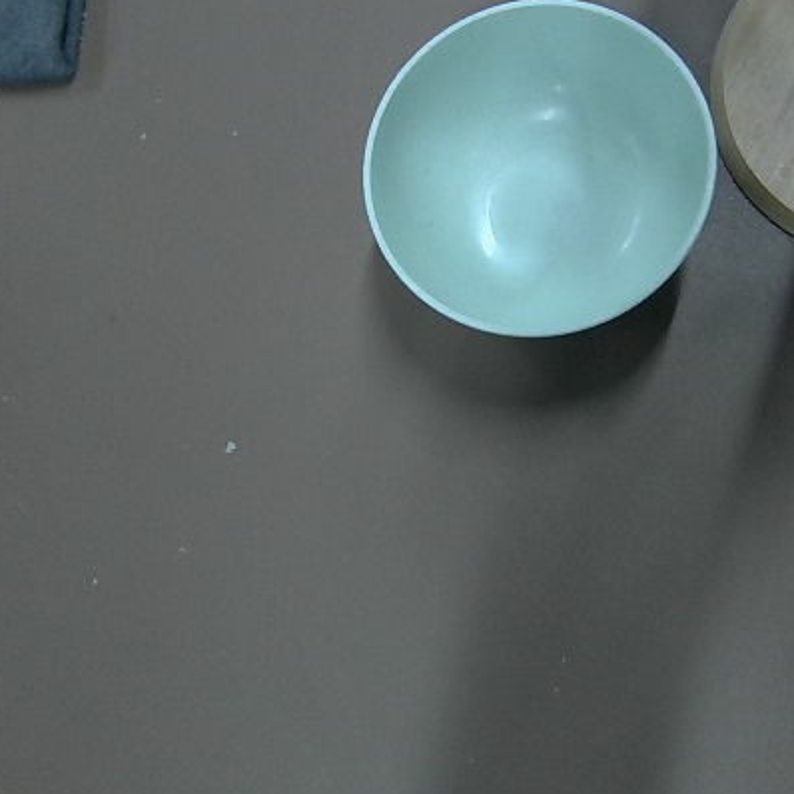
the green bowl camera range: 39.5 centimetres.
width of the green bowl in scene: 13.3 centimetres.
